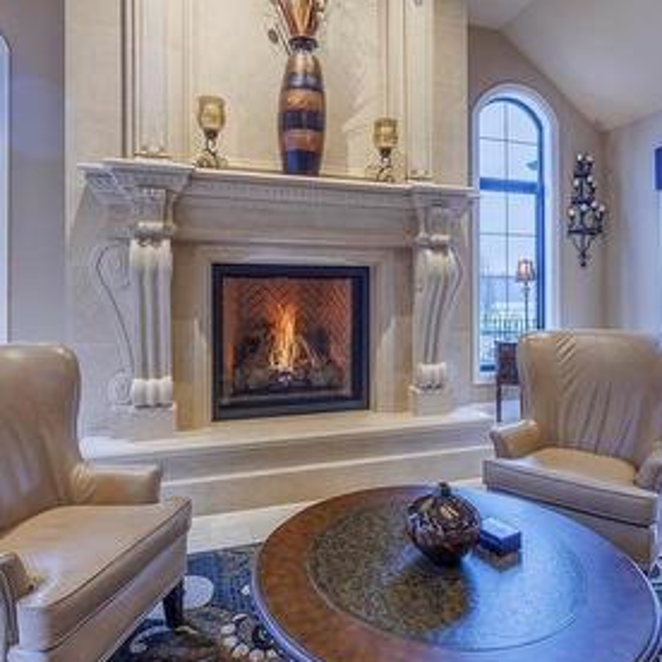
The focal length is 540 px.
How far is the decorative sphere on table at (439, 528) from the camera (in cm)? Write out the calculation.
Edge pixels: (414, 498), (469, 550)
True size ≈ 20.1 cm
Apparent size = √((469 − 414)² + (550 − 498)²) = 76 px
Distance from the camera = focal length × true size ÷ apparent size = 540 × 20.1 ÷ 76 = 142.8 cm
